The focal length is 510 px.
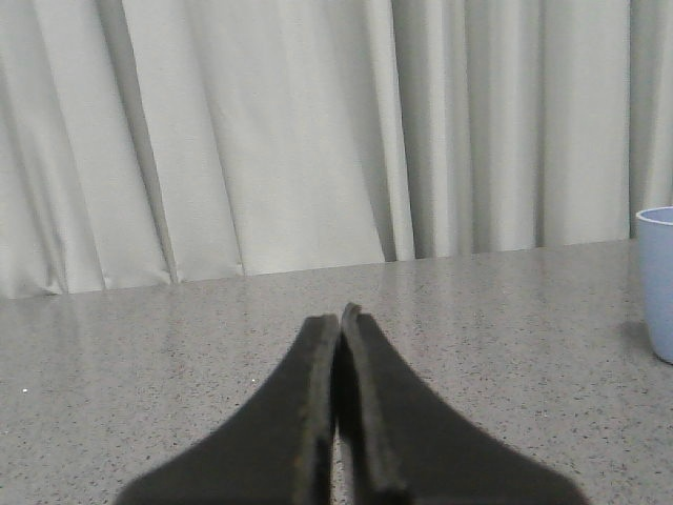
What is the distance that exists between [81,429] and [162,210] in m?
0.370

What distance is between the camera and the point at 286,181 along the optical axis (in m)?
0.688

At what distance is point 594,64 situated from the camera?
0.696 metres

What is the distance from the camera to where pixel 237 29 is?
25.72 inches

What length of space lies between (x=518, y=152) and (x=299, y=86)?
1.018 ft

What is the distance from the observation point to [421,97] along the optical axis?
704 mm

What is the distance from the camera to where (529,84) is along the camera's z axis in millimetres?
697

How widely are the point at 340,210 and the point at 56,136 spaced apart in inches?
14.53

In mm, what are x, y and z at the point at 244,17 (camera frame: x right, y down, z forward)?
(-116, -265, 649)

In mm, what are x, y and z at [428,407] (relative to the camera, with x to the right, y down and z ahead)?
(14, 27, 78)

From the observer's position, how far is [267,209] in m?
0.697

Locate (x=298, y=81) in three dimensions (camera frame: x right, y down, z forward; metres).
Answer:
(-0.050, -0.187, 0.657)

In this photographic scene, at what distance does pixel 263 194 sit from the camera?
69.3 cm

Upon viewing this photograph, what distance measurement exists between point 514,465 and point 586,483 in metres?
0.244

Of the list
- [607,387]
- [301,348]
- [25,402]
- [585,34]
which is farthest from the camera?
[585,34]

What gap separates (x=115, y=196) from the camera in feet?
2.168

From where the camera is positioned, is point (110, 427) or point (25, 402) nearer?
point (110, 427)

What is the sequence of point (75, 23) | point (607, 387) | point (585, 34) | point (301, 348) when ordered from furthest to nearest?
point (585, 34) > point (75, 23) > point (607, 387) > point (301, 348)

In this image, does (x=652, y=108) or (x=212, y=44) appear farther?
(x=652, y=108)

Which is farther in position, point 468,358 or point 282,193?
point 282,193

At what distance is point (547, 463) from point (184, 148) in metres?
0.535

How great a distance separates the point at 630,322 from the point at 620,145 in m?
0.357

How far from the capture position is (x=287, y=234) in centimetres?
70.2
